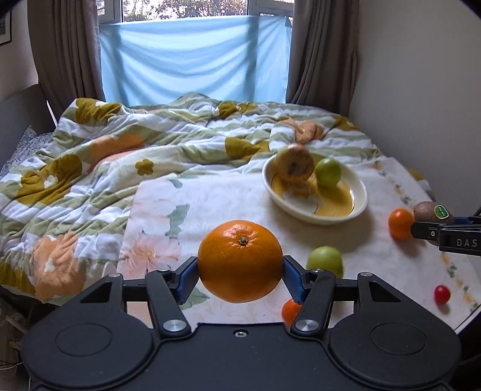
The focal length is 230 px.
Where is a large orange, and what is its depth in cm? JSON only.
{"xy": [239, 257], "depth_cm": 11.6}
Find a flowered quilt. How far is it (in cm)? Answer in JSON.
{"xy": [65, 202], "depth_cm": 60.7}
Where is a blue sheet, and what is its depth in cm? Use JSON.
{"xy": [221, 57], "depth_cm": 122.6}
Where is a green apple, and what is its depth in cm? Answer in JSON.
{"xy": [326, 257], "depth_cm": 24.8}
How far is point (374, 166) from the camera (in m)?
0.492
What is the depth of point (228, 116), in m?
1.080
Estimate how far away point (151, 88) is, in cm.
127.8
